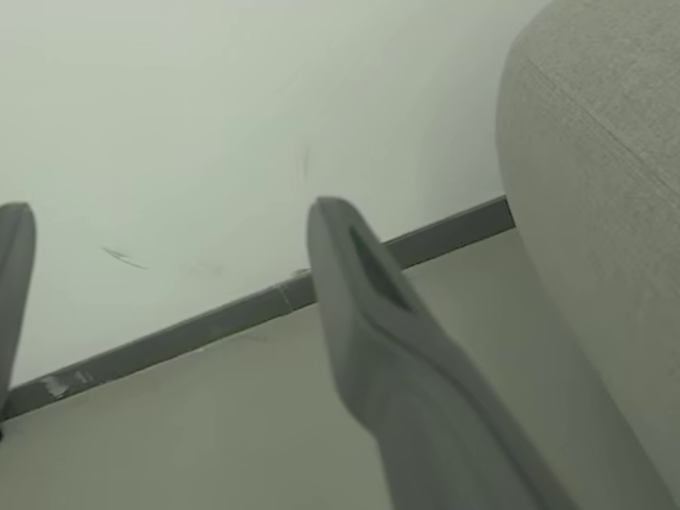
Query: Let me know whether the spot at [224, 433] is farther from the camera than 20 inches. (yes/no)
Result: yes
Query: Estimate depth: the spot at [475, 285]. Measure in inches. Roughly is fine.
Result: 35 inches
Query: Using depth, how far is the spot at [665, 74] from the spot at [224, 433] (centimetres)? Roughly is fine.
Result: 61 centimetres
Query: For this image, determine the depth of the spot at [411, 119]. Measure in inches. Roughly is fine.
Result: 32 inches
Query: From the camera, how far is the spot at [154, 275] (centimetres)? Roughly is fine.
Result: 89 centimetres
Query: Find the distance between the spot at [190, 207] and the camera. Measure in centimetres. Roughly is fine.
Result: 84 centimetres
